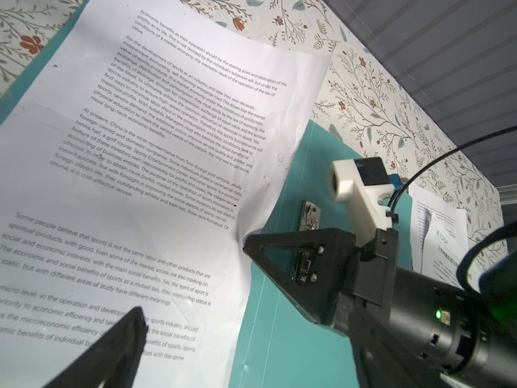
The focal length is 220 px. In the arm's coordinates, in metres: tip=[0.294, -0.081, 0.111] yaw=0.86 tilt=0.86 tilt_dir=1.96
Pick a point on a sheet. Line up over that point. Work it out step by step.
Sheet: pixel (100, 210)
Spot straight below the gripper: (187, 292)
Gap right in the image ≈ -0.068 m
Gap up in the image ≈ 0.056 m
Image right, in the arm's axes = (cos(yaw), sin(yaw)) = (cos(0.86), sin(0.86)) = (0.652, 0.758)
Image up, in the arm's axes = (-sin(yaw), cos(yaw)) = (-0.758, 0.652)
Move = gap right × image right + gap up × image up = -0.068 × (0.652, 0.758) + 0.056 × (-0.758, 0.652) = (-0.087, -0.015) m
New position = tip + move = (0.294, -0.081) + (-0.087, -0.015) = (0.207, -0.096) m
Distance to move = √((-0.087)² + (-0.015)²) = 0.088 m
Lined up before the move (within 0.02 m)? 0.088 ≥ 0.02, so no
